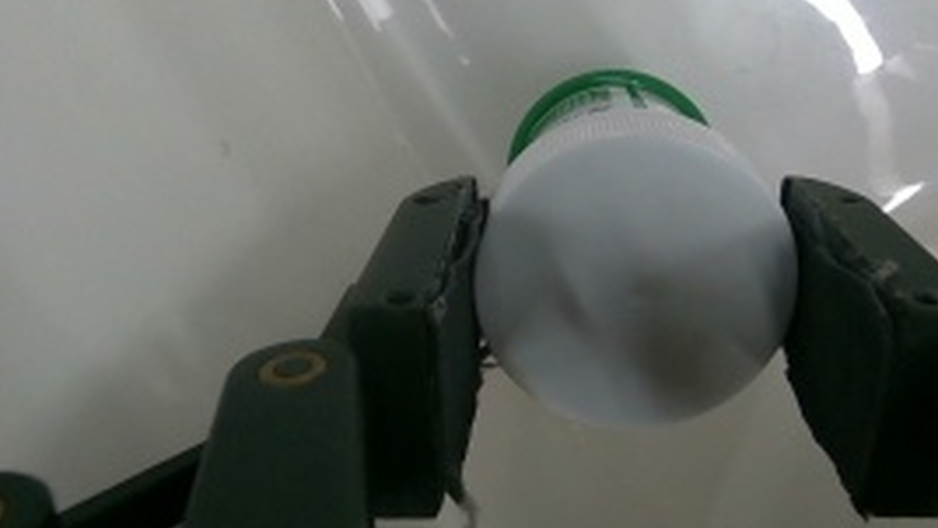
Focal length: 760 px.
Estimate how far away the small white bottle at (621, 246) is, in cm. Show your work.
Real span ≈ 3.7 cm
Edge pixels: (481, 246), (792, 246)
Span in the image = 792 - 481 = 311 px
Depth = focal length * real span / span in the image = 760 * 3.7 / 311 = 9.0 cm
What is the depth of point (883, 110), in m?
0.164
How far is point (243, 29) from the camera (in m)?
0.163
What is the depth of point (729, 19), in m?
0.159
